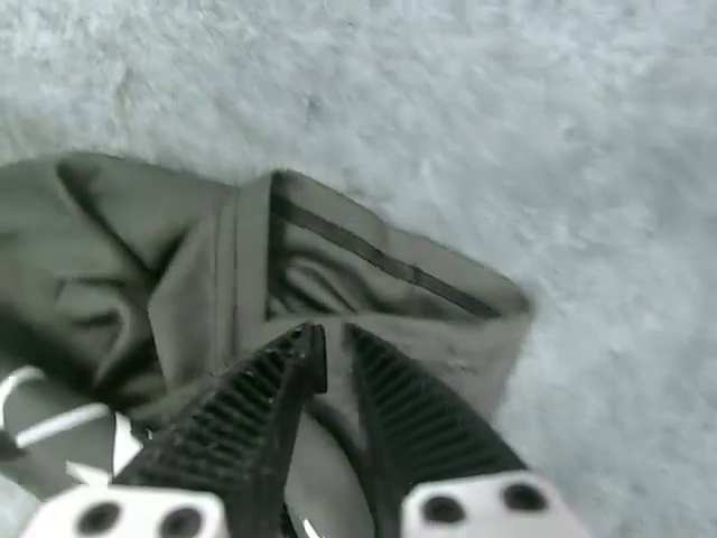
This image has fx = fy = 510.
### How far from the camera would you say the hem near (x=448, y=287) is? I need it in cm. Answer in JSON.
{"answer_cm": 20.6}

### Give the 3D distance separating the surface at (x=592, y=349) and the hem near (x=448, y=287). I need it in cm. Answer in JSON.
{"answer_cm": 6.5}

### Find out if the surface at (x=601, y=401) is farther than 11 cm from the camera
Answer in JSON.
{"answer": true}

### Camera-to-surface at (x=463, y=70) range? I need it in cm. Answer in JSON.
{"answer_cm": 18.4}

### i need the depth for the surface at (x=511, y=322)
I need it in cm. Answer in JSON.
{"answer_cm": 20.7}

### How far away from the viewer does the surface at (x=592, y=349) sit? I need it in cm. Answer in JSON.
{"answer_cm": 21.0}

